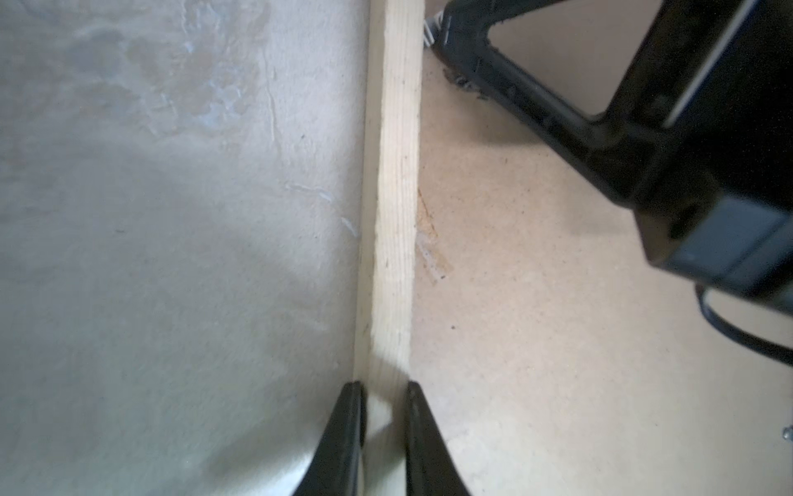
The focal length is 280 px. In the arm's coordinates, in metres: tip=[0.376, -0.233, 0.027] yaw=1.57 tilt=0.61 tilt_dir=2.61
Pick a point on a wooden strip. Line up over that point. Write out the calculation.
Wooden strip: at (381, 369)
Spot straight below the gripper: (380, 400)
Gap right in the image ≈ -0.001 m
Gap up in the image ≈ 0.011 m
Image right, in the arm's axes = (cos(yaw), sin(yaw)) = (cos(1.57), sin(1.57)) = (0.001, 1.000)
Image up, in the arm's axes = (-sin(yaw), cos(yaw)) = (-1.000, 0.001)
Move = gap right * image right + gap up * image up = -0.001 * (0.001, 1.000) + 0.011 * (-1.000, 0.001) = (-0.011, -0.001) m
New position = tip + move = (0.376, -0.233) + (-0.011, -0.001) = (0.365, -0.234) m
Length of the move = sqrt((-0.011)^2 + (-0.001)^2) = 0.011 m
Lined up already (within 0.02 m)? 0.011 < 0.02, so yes
